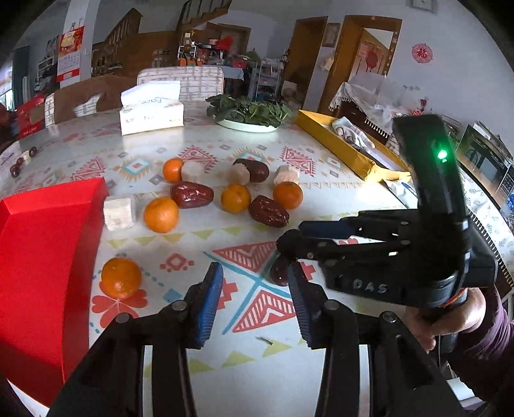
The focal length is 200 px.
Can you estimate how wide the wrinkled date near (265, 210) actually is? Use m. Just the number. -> 0.026
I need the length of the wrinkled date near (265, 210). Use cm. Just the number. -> 4.4
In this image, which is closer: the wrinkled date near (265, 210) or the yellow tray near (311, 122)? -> wrinkled date
